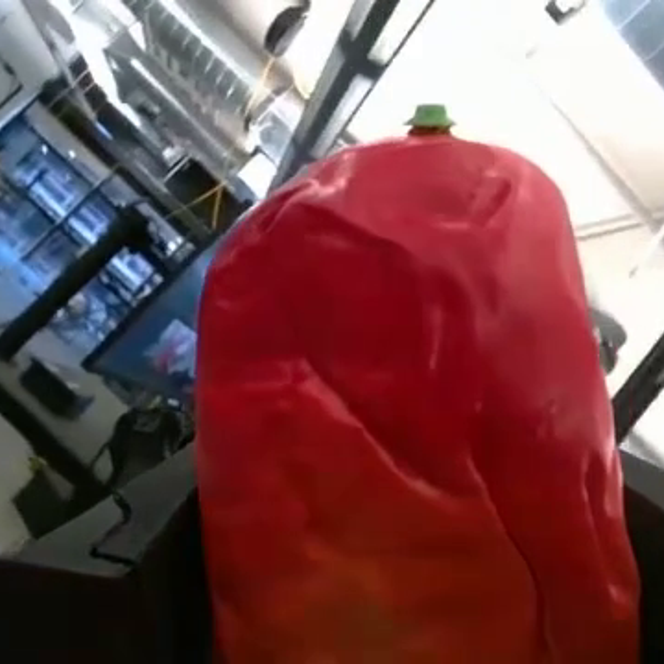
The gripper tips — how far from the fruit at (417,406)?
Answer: 0.04 m.
